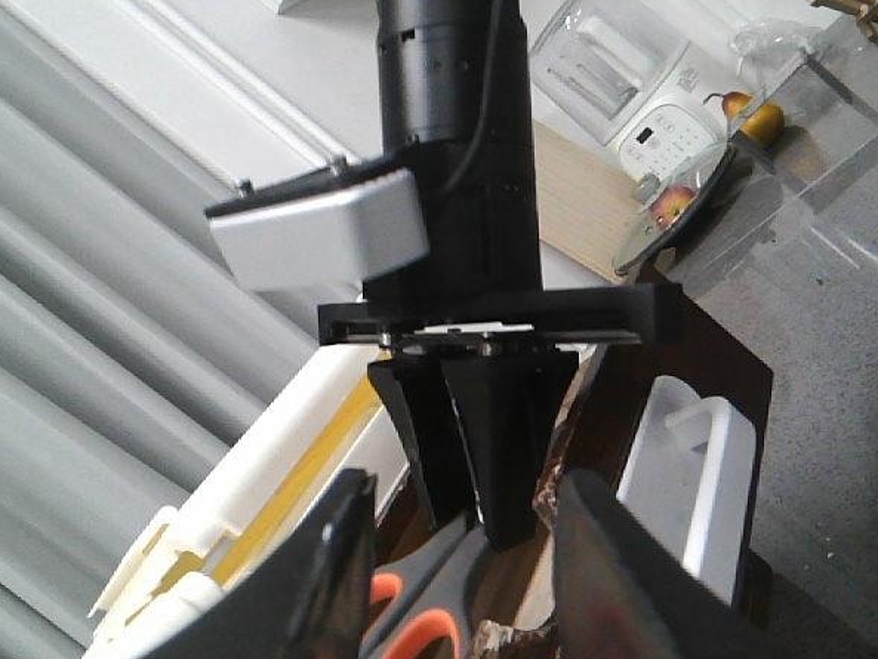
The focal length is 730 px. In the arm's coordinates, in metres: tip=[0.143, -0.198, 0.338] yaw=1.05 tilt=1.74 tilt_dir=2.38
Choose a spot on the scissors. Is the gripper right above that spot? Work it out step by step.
Scissors: at (428, 587)
Where the gripper would land: below the picture
Gap right in the picture ≈ -0.059 m
Gap up in the picture ≈ 0.127 m
Picture right, in the arm's axes = (cos(yaw), sin(yaw)) = (cos(1.05), sin(1.05)) = (0.498, 0.867)
Picture up, in the arm's axes = (-sin(yaw), cos(yaw)) = (-0.867, 0.498)
Move = gap right * picture right + gap up * picture up = -0.059 * (0.498, 0.867) + 0.127 * (-0.867, 0.498) = (-0.139, 0.012) m
Goal = tip + move = (0.143, -0.198) + (-0.139, 0.012) = (0.004, -0.186) m
Length of the move = sqrt((-0.139)^2 + 0.012^2) = 0.140 m
Lined up (within 0.02 m)? 0.140 >= 0.02, so no
